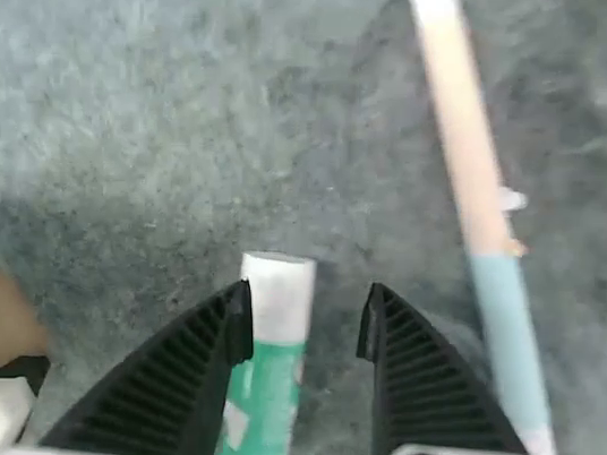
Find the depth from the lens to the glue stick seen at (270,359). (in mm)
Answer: 134 millimeters
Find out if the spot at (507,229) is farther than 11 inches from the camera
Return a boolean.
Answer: false
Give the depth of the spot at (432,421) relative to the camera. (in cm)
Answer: 8.7 centimeters
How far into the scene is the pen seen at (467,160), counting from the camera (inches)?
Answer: 5.6 inches
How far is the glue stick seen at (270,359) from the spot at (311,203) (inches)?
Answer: 1.8 inches
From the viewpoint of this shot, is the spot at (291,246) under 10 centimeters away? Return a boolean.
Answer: false
